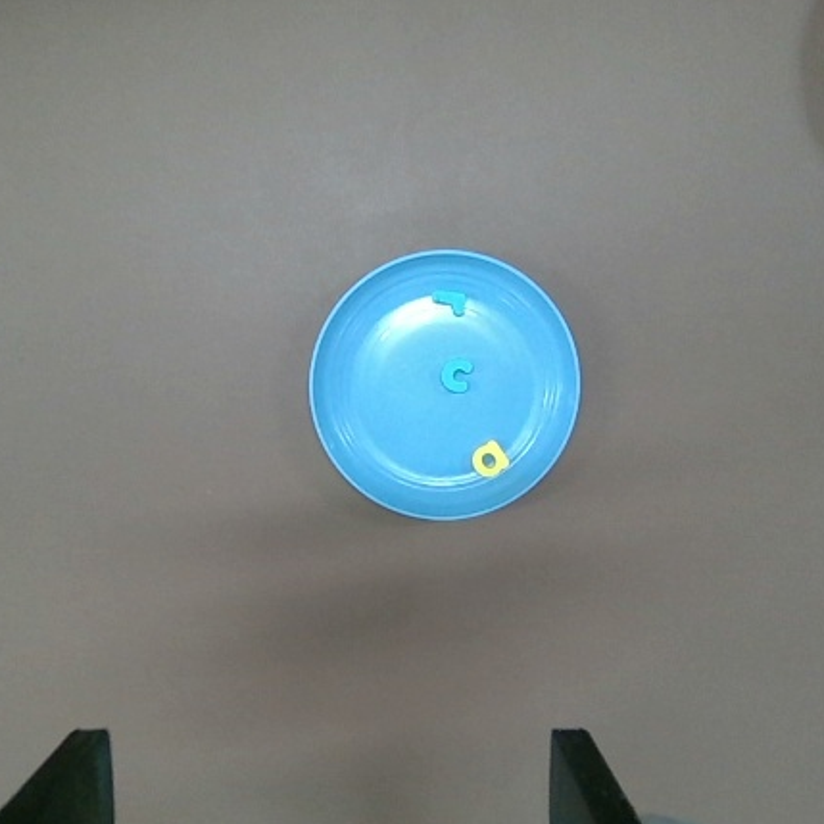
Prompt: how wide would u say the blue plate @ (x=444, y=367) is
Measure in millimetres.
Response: 197 millimetres

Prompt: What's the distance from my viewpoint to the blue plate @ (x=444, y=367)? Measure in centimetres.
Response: 55.9 centimetres

